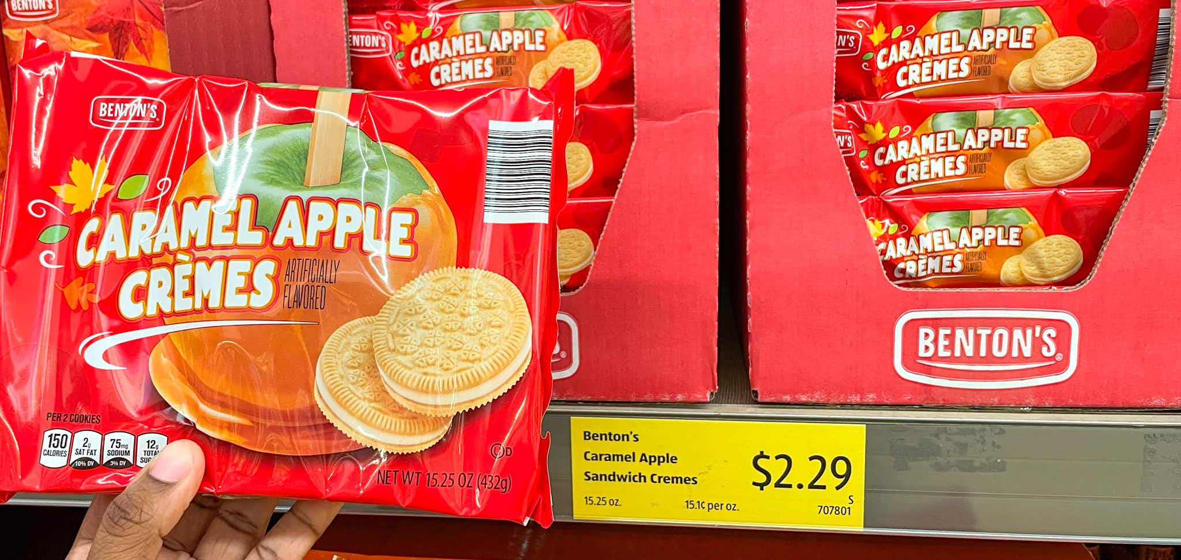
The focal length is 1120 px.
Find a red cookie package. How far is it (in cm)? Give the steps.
Pixel: (996, 141)
Opposite edges: (842, 148), (1154, 134)
Size in pixels = √((1154 − 842)² + (148 − 134)²) = 312 px
Actual size ≈ 17.5 cm
Distance from the camera = focal length × actual size / size in pixels = 1120 × 17.5 / 312 = 62.8 cm
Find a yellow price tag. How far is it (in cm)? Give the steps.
Pixel: (719, 472)
Opposite edges: (573, 467), (864, 478)
Size in pixels = √((864 − 573)² + (478 − 467)²) = 291 px
Actual size ≈ 16.9 cm
Distance from the camera = focal length × actual size / size in pixels = 1120 × 16.9 / 291 = 65.0 cm
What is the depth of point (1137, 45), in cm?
61.1
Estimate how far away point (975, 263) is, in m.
0.637
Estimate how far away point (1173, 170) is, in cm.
59.6
